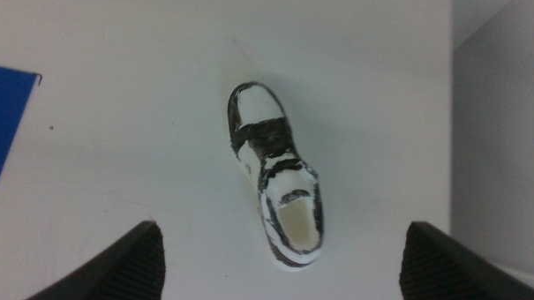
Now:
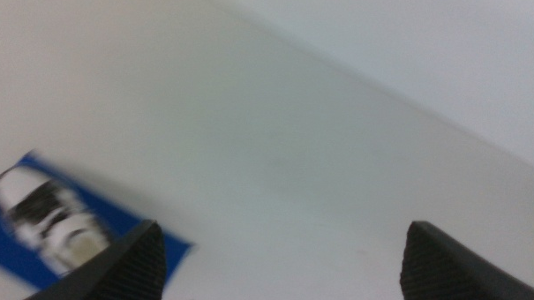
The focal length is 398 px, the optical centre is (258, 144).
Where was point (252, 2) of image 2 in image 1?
out of view
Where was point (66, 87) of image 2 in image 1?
out of view
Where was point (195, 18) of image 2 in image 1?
out of view
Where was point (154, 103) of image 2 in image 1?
out of view
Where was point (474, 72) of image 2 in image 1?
out of view
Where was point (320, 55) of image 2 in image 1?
out of view
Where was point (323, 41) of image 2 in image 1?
out of view
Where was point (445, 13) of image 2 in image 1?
out of view
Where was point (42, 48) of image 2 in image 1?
out of view
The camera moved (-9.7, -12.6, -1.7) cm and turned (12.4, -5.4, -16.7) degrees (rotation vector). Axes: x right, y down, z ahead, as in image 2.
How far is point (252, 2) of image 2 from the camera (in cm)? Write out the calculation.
Same point in image 1: out of view, so can't triangulate
Depth by eye ≈ 53.1 cm
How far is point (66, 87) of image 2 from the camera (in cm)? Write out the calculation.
Same point in image 1: out of view, so can't triangulate
Depth by eye ≈ 47.9 cm
